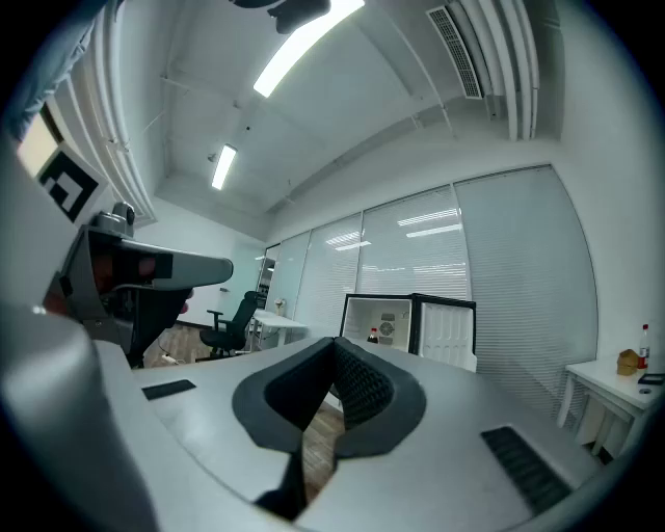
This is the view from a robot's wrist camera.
the spot at <257, 156> depth value (feet):
8.2
the spot at <367, 272> depth value (feet):
5.6
the spot at <379, 173> depth value (feet):
6.7
the spot at <222, 295> depth value (feet):
10.5
the spot at <394, 335> depth value (feet):
2.9
the spot at <436, 192> depth value (feet):
4.6
